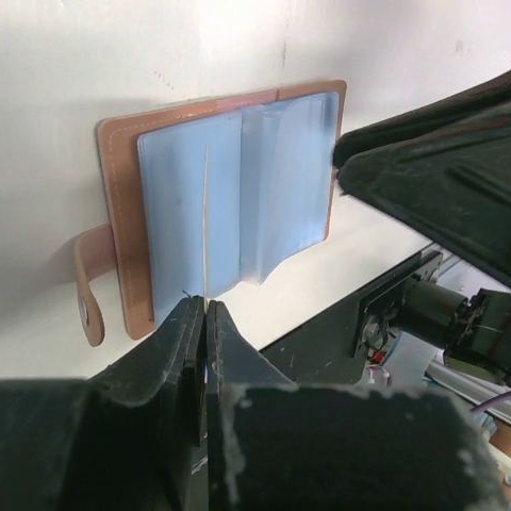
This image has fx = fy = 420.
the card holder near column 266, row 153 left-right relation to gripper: right
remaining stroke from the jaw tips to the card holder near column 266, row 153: 9.7 cm
